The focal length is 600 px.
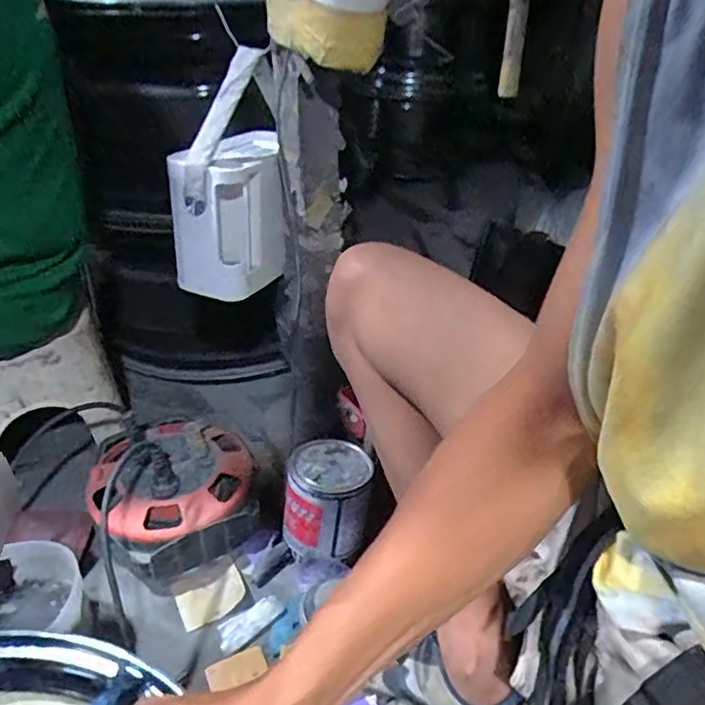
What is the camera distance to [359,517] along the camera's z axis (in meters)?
0.728

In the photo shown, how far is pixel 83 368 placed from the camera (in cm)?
78.9

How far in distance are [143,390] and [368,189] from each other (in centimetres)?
65.6

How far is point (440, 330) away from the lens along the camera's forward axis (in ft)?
1.735

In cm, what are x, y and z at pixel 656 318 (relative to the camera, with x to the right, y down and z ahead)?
(12.3, -1.4, 24.4)

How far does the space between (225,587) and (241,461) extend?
0.155 metres

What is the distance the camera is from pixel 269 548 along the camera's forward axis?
2.448 ft

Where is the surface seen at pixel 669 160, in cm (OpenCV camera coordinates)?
(13.3, -8.1, 25.4)

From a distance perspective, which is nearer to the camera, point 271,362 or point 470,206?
point 271,362

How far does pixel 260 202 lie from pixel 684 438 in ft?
1.798

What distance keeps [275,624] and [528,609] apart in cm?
32.6

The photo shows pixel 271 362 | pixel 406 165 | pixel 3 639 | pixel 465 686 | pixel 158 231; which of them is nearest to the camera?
pixel 3 639

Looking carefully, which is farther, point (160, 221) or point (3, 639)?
point (160, 221)

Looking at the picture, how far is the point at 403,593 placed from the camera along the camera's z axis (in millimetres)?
337

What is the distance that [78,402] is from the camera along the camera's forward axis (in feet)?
2.596

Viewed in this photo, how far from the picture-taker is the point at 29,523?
703 millimetres

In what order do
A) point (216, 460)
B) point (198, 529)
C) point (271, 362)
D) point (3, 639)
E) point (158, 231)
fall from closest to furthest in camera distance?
point (3, 639)
point (198, 529)
point (216, 460)
point (158, 231)
point (271, 362)

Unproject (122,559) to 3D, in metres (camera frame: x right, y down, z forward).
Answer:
(-0.262, 0.235, 0.685)

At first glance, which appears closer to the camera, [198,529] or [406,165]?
[198,529]

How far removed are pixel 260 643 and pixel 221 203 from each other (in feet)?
1.593

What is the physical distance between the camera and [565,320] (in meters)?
0.354

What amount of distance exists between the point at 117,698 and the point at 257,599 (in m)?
0.314

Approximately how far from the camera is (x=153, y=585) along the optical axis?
0.695 m
